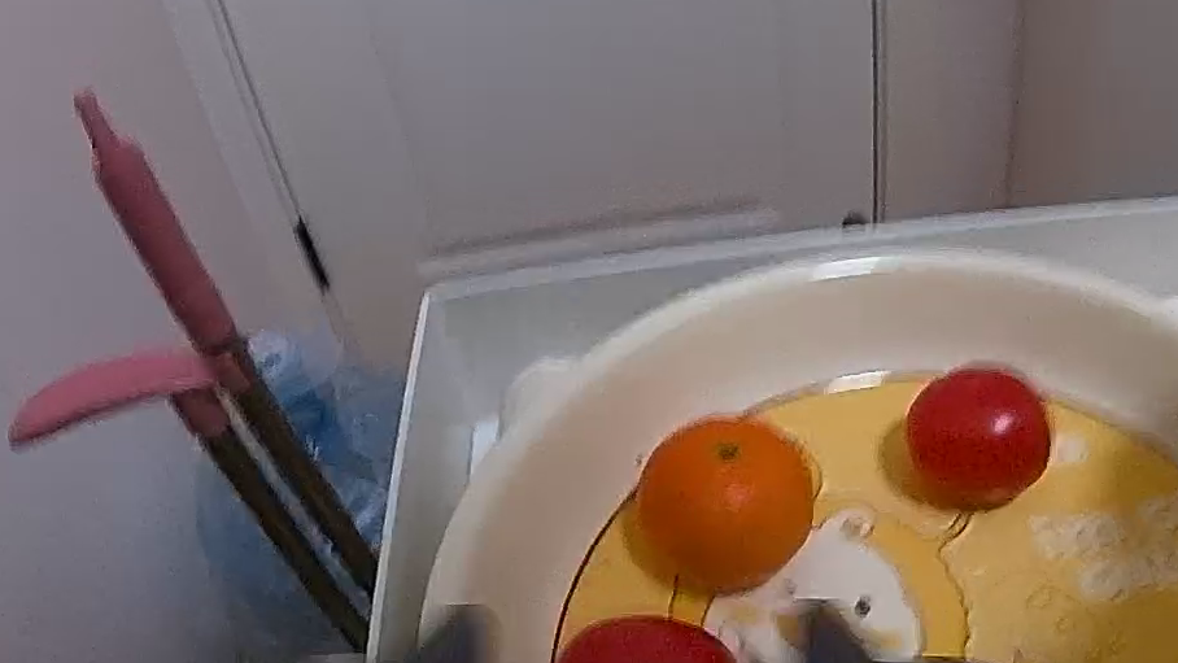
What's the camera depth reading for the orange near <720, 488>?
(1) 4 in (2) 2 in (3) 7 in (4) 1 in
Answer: 3
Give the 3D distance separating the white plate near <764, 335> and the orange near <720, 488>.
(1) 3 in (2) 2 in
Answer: 2
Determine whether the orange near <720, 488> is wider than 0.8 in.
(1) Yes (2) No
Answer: 1
